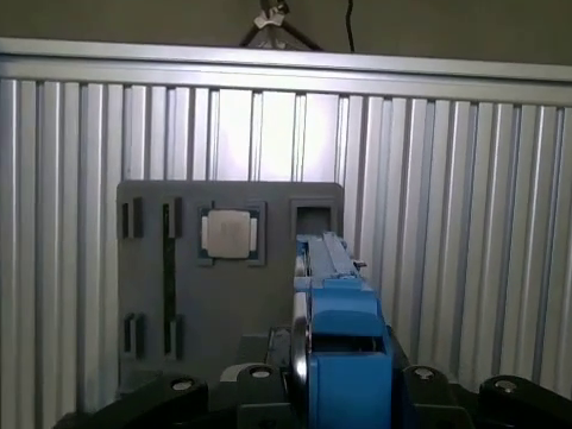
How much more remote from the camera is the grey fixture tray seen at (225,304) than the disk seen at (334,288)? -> The distance from the camera to the grey fixture tray seen at (225,304) exceeds that to the disk seen at (334,288) by 29.3 cm.
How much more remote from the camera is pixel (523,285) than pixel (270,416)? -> The distance from the camera to pixel (523,285) exceeds that to pixel (270,416) by 34.3 cm.
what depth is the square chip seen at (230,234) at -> The square chip seen at (230,234) has a depth from the camera of 41.3 cm.
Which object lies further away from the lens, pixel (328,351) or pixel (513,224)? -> Comparing how far pixel (328,351) and pixel (513,224) are from the camera, the farther is pixel (513,224).
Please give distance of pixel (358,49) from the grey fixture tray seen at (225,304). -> The straight-line distance between pixel (358,49) and the grey fixture tray seen at (225,304) is 93.8 cm.
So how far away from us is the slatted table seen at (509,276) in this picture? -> Relative to the camera, the slatted table seen at (509,276) sits at a depth of 43.4 cm.
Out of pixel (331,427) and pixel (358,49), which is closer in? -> Weighing pixel (331,427) against pixel (358,49) for camera distance, the nearer is pixel (331,427).
